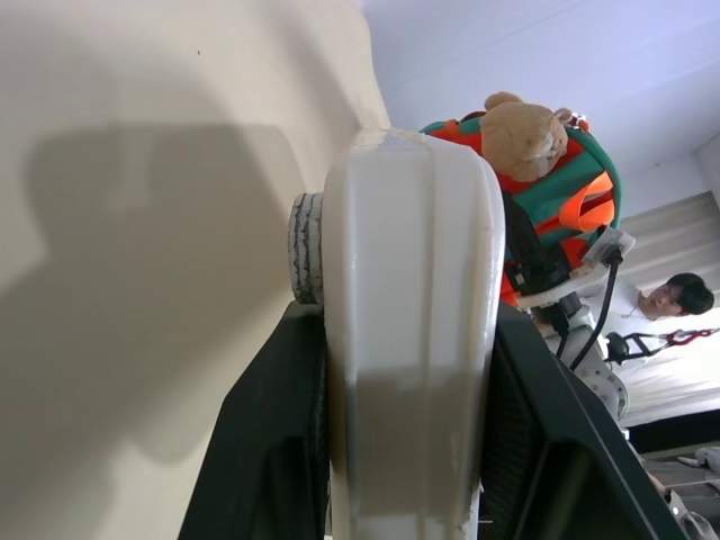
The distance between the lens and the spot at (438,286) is 6.2 cm.
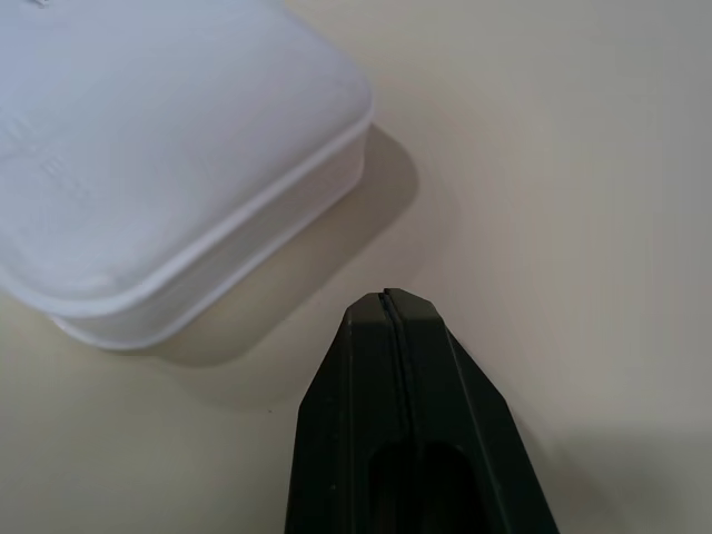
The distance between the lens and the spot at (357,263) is 11.3 cm.
